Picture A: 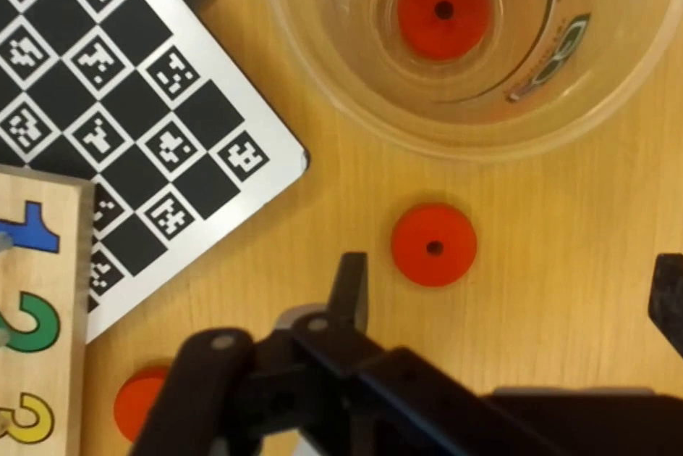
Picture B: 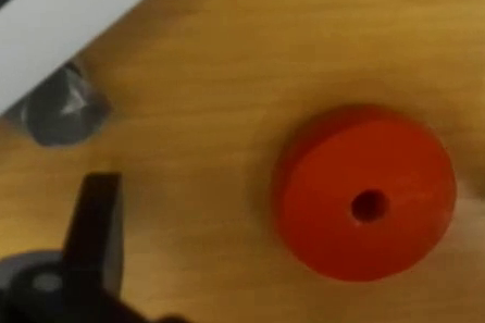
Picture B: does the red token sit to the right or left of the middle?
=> Right
